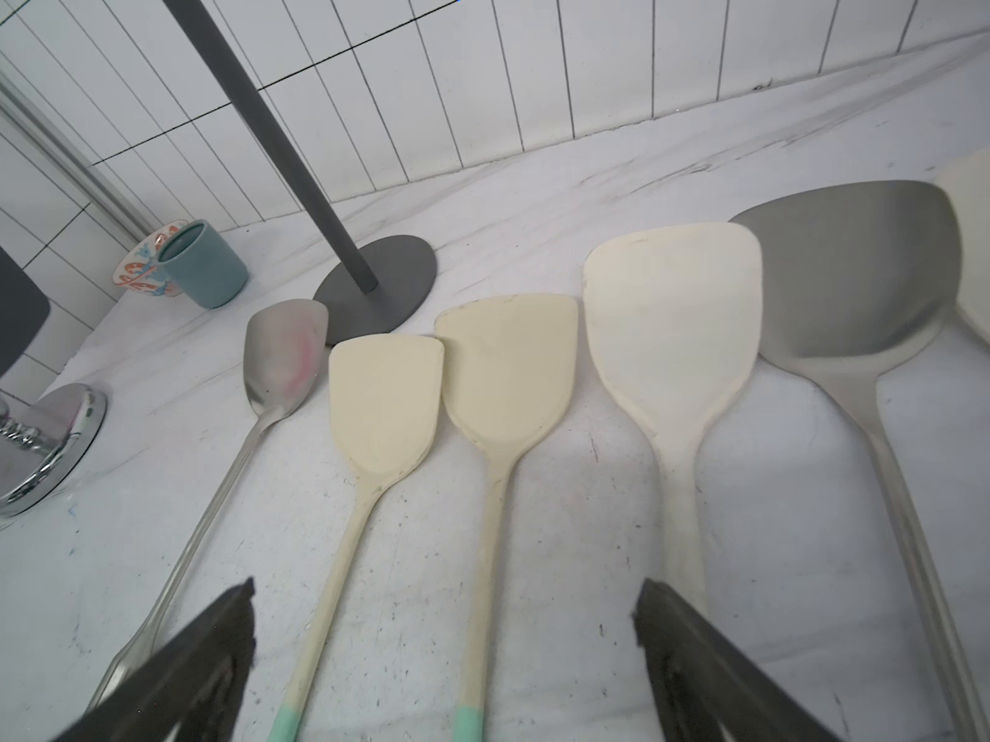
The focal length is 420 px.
tcp to the spatula at <674, 282> along the approach axis, how far
Measure in millimeters. Number only.
Answer:
174
What's the left-right separation from the fingertips to the spatula at <674, 282> in millimeters? Number only. Count right as positive.
Answer:
131
State the up/down offset of the spatula at <674, 282> from the gripper's pointing line in the gripper's frame. Measure in millimeters. Number only. Count up as positive.
Answer:
24
